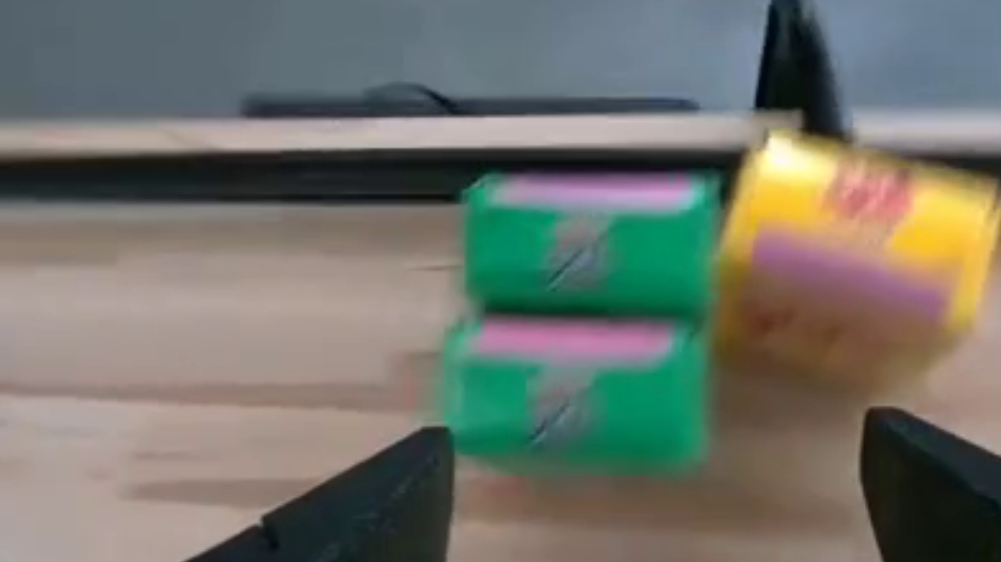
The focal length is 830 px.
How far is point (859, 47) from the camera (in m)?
1.32
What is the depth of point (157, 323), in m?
0.39
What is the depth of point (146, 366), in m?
0.39
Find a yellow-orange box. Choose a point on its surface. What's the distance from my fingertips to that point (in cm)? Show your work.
Where the fingertips would meet: pixel (662, 446), depth: about 10.9 cm
Yellow-orange box: pixel (861, 251), depth: about 23.1 cm
Forward = object depth - fingertip depth = 23.1 - 10.9 = 12.2 cm
Right of the fingertips: about 6.7 cm
Down from the fingertips: about -3.3 cm
Distance = sqrt(forward^2 + right^2 + down^2) = sqrt(12.2^2 + 6.7^2 + (-3.3)^2) = 14.3 cm
